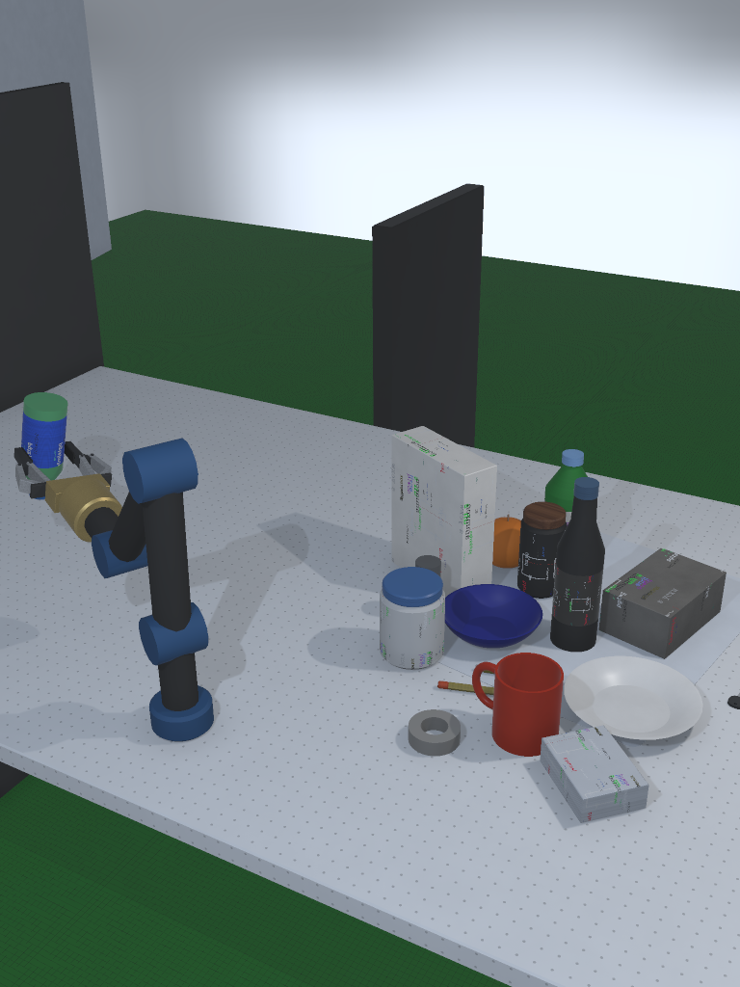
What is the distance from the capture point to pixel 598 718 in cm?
133.7

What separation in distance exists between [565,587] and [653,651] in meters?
0.148

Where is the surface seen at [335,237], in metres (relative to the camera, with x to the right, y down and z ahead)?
(-0.201, -1.500, 6.627)

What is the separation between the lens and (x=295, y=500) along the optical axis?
1.851 meters

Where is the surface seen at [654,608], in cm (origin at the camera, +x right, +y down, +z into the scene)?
(36.2, 14.6, 143.8)

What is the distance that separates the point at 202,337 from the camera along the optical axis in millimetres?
5073

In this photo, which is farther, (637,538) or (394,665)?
(637,538)

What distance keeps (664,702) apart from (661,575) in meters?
0.205

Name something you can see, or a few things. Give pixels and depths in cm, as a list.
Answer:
- box (662, 601): 145.2 cm

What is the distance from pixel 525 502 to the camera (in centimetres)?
183.9

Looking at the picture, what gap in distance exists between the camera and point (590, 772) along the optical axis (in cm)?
121.0

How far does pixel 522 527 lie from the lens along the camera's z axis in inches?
60.94

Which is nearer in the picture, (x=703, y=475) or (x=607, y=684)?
(x=607, y=684)

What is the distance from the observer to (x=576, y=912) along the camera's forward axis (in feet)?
3.560

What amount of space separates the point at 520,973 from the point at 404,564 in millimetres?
706

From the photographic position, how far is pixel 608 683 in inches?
54.90

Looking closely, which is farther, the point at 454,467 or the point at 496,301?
the point at 496,301

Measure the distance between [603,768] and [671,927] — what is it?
190 millimetres
